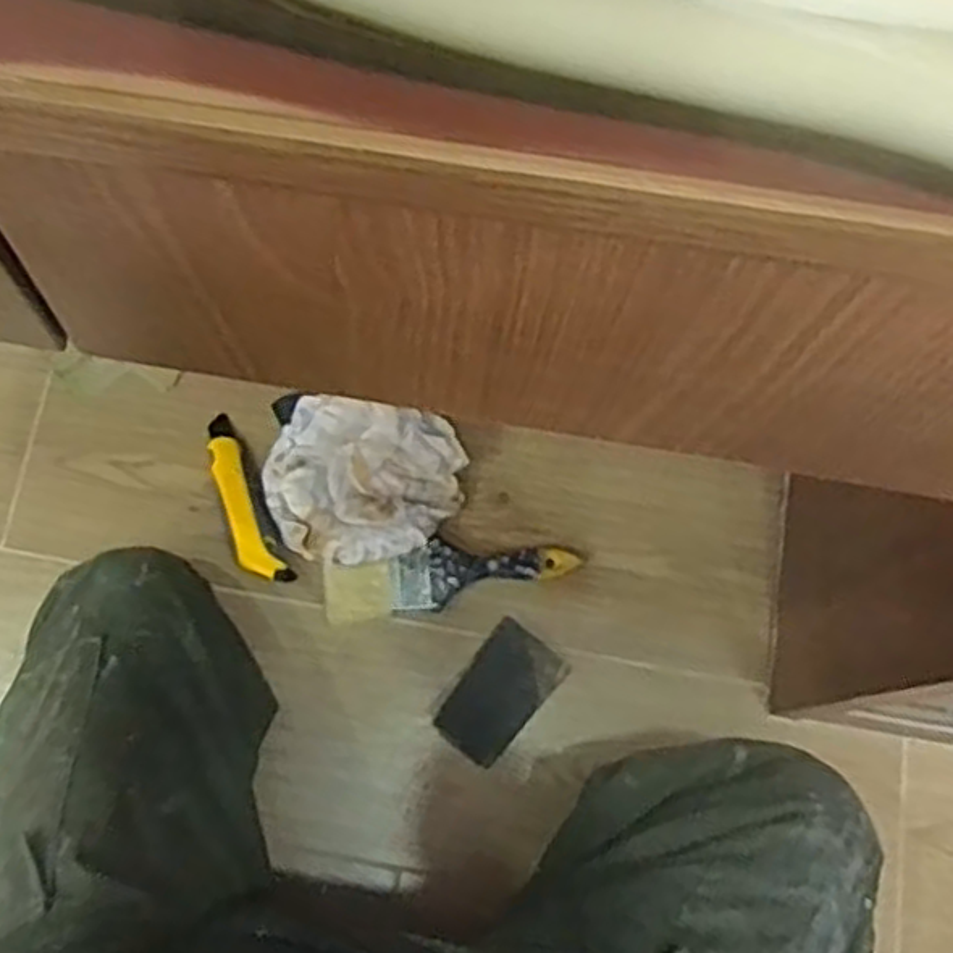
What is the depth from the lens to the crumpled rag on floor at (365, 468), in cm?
93.3
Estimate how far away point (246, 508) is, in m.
0.930
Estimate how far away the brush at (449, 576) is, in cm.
92.3
